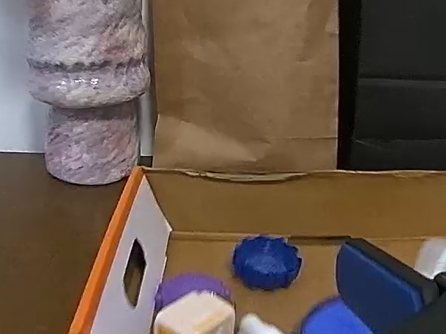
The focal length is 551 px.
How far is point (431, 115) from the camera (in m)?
0.535
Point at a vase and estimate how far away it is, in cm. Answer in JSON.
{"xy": [88, 73], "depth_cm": 55.3}
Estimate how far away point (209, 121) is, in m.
0.617
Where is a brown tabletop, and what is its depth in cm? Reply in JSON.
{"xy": [19, 229], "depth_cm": 51.2}
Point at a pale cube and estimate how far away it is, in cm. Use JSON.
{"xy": [194, 327], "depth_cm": 31.2}
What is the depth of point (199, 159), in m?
0.615
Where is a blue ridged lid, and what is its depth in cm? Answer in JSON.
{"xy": [266, 261], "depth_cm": 41.1}
